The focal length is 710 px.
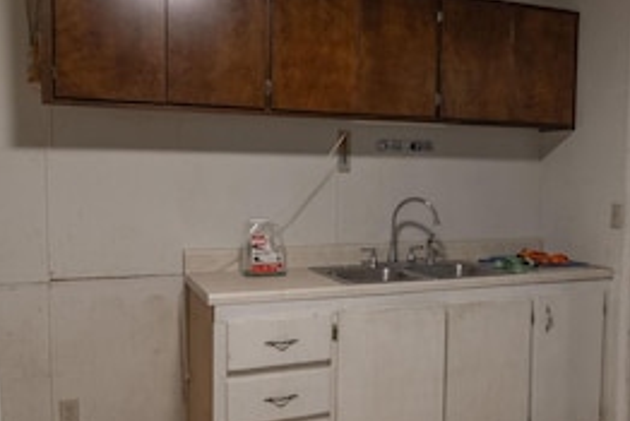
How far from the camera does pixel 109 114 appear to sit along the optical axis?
3194mm

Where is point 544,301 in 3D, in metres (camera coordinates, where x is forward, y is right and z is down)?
(3.24, 1.09, 0.43)

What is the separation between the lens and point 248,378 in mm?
2799

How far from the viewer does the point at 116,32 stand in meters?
2.88

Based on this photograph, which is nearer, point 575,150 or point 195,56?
point 195,56

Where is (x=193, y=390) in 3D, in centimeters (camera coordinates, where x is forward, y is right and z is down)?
(315, -50, 78)

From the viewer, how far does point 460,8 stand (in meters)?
3.38

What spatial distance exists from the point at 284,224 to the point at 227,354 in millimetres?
845

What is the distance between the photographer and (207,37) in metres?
2.99

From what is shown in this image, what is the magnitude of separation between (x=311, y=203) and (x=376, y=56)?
29.9 inches

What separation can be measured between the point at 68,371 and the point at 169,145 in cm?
105

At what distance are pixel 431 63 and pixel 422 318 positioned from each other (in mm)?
1200

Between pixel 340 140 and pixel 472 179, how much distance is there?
31.1 inches

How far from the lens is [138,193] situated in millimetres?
3239

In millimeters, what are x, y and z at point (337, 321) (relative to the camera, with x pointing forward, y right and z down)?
(2910, 106, 453)

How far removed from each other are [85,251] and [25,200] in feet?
0.99

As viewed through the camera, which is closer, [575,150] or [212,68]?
[212,68]

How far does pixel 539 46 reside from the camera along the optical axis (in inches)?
139

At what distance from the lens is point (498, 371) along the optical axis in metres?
3.17

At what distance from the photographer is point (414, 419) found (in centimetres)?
304
